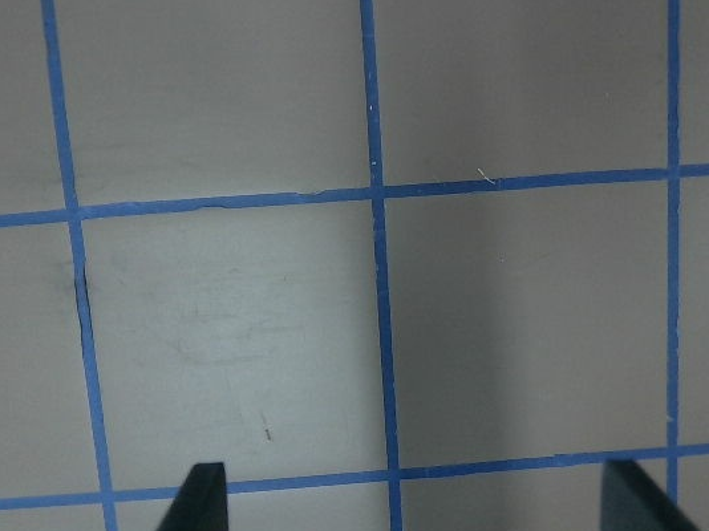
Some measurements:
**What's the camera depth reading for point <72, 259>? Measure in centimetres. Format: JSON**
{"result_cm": 49.4}

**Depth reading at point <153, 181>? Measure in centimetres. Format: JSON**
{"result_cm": 48.6}

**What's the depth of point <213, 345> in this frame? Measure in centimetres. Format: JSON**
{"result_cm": 50.7}

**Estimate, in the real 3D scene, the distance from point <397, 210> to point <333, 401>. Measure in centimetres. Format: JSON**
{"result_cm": 16.8}

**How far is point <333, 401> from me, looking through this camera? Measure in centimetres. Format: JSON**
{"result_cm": 51.6}

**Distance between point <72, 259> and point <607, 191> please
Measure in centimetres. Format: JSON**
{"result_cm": 43.4}

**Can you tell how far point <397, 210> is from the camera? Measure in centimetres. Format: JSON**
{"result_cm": 49.4}

